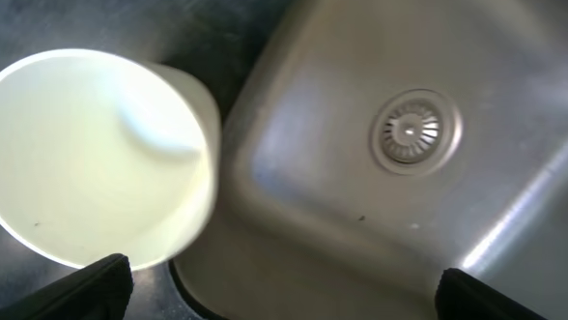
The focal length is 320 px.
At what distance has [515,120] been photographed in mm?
200

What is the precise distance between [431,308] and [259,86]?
8.34 inches

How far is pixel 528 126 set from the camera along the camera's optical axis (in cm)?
20.2

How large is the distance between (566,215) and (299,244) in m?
0.196

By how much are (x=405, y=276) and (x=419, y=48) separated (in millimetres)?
158

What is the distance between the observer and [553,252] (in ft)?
0.777

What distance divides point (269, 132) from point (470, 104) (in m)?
0.124

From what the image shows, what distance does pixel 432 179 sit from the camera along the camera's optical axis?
20.7 cm

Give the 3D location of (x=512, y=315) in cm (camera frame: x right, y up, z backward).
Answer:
(5.1, -3.5, -6.9)

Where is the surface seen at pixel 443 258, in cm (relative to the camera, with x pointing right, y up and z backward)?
(11.7, -7.2, -22.8)

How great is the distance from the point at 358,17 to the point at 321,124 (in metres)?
0.061

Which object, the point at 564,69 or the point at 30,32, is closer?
the point at 30,32

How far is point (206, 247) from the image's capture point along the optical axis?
0.206 metres

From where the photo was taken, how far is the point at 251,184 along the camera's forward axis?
0.196m

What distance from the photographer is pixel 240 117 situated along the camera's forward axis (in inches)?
7.19

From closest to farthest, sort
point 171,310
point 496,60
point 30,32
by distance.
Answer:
1. point 30,32
2. point 496,60
3. point 171,310

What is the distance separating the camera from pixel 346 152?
0.196 metres

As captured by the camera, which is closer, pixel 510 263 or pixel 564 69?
pixel 564 69

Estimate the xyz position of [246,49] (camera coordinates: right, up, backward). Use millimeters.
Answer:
(-20, 59, -171)

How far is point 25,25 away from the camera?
157 mm

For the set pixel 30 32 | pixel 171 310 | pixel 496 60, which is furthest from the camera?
pixel 171 310

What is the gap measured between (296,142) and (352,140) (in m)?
0.035

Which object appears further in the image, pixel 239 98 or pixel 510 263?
pixel 510 263
